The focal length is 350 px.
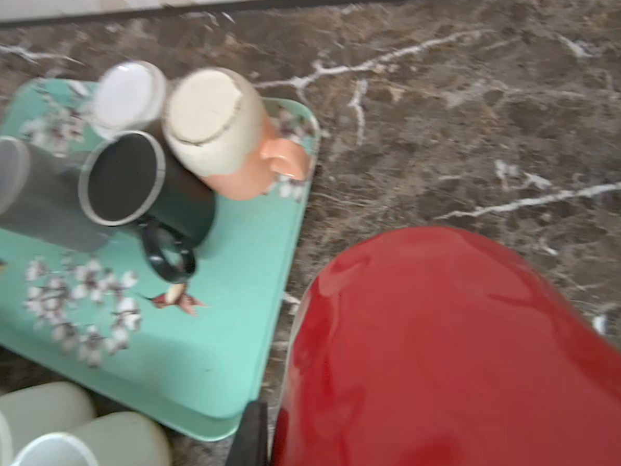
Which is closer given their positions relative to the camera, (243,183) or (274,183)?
(243,183)

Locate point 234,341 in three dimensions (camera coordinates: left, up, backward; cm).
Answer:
(7.2, -9.4, -32.4)

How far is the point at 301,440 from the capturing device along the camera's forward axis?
7.0 centimetres

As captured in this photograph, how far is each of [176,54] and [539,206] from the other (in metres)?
0.426

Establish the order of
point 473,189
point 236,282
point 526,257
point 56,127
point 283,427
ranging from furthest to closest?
point 56,127, point 236,282, point 473,189, point 526,257, point 283,427

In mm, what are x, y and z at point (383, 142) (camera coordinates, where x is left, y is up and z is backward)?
(-69, 83, -342)

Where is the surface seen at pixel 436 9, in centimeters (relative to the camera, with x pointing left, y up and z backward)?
(-12.8, 21.7, -36.4)

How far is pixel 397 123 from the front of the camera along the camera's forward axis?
344 millimetres

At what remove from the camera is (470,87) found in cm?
33.7

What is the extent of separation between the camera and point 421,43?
0.358 meters

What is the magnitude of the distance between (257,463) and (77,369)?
1.209 feet

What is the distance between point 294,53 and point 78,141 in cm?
29.3

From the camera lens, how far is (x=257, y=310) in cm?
32.6

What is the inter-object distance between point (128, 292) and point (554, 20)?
48.4 centimetres

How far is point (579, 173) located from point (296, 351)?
1.030 ft

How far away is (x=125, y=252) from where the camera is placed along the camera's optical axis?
1.215 feet

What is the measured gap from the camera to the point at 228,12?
0.434 metres

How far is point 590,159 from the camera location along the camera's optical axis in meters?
0.302

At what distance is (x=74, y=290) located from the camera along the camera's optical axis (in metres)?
0.373

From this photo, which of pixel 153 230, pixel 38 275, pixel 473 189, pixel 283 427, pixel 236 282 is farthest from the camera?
pixel 38 275

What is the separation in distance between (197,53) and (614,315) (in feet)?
1.549

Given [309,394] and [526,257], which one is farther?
[526,257]

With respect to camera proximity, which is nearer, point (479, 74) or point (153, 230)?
point (153, 230)
